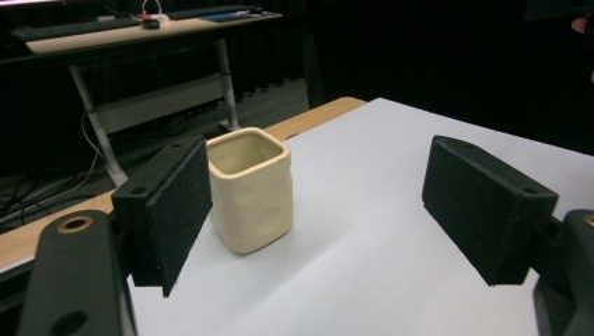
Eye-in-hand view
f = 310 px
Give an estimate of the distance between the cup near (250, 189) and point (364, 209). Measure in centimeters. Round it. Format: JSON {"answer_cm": 17}
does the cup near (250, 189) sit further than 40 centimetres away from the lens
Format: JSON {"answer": false}
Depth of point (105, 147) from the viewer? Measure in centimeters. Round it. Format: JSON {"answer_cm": 153}
